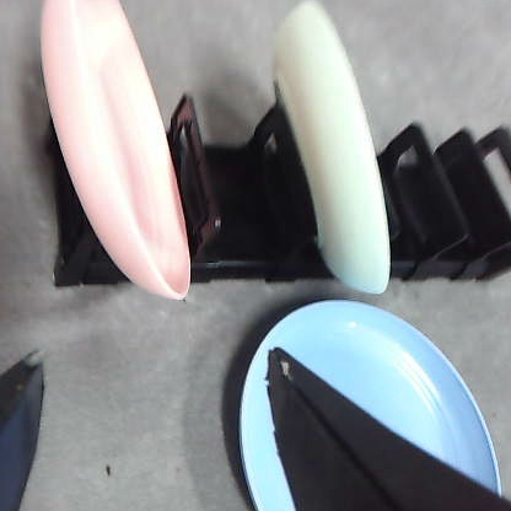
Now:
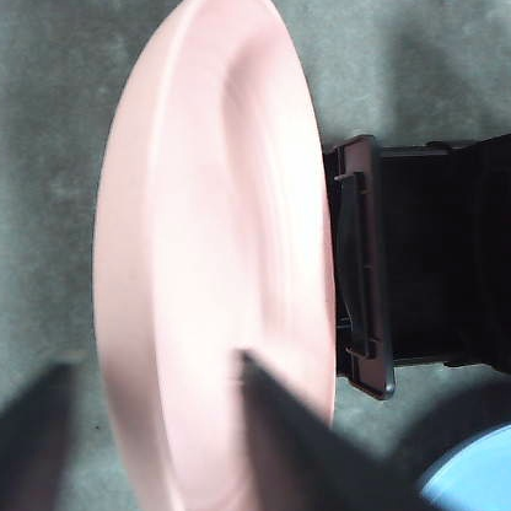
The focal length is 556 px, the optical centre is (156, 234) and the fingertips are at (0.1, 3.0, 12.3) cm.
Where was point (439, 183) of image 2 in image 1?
[242, 167]
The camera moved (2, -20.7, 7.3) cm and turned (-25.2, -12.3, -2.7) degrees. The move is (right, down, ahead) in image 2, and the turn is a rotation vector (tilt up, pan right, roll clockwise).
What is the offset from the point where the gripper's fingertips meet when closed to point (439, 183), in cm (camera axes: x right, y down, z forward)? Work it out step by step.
Same point in image 1: (242, 167)
Lens distortion: small
Without the rotation = (242, 167) rotated by (25.2, 12.3, 2.7) degrees = (411, -122)
Shift in y = -122 − 183 = -305 px
Pixels from centre = -122 − 234 = -356 px
Depth = (focal length × move down − pixels from centre × move ahead) / shift = (556 × (-20.7) − (-356) × 7.3) / (-305) = (-11509.2 − (-2598.8)) / (-305) = -8910.4 / (-305) = 29.2 cm
Right of the camera ≈ 14.7 cm
Down from the camera ≈ -2.6 cm
Offset = (right, down, depth) − fingertips = (14.7, -2.6, 29.2) − (0.1, 3.0, 12.3) = (14.6, -5.6, 16.9) cm
Would closing now pinch that exact spot? no
